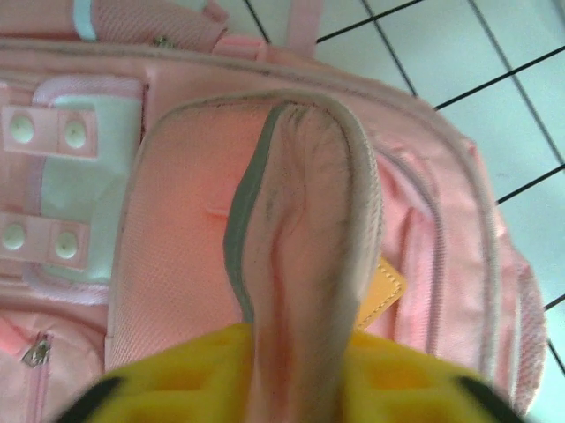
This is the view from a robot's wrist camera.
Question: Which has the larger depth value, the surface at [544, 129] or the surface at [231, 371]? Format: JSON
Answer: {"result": "surface at [544, 129]"}

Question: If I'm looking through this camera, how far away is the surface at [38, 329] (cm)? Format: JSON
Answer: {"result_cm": 19.9}

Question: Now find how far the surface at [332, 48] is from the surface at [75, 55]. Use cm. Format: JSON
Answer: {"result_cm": 20.6}

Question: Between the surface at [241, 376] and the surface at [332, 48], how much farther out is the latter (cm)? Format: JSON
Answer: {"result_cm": 23.8}

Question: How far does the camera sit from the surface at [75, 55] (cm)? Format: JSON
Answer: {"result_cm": 20.1}

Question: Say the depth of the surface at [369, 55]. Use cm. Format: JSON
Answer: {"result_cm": 31.4}

